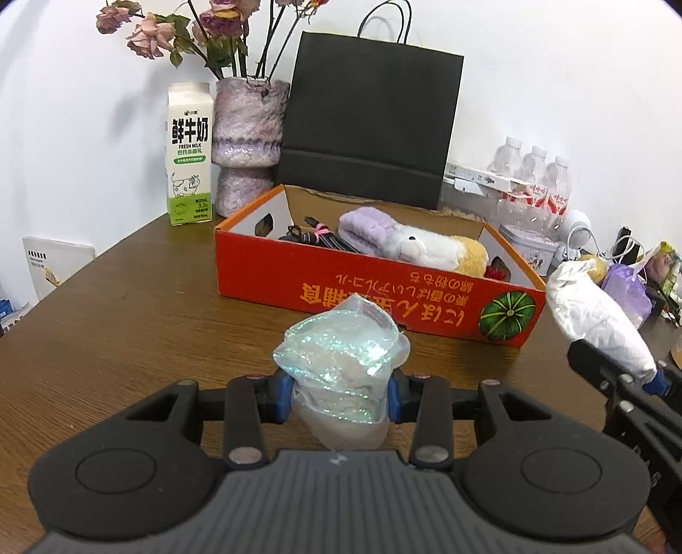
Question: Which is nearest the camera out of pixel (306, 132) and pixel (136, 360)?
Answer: Pixel (136, 360).

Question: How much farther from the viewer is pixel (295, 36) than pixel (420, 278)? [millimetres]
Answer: Approximately 184 millimeters.

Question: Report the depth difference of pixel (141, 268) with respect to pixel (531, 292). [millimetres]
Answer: Approximately 73 millimeters.

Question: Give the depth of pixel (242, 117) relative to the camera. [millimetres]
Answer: Approximately 421 millimeters.

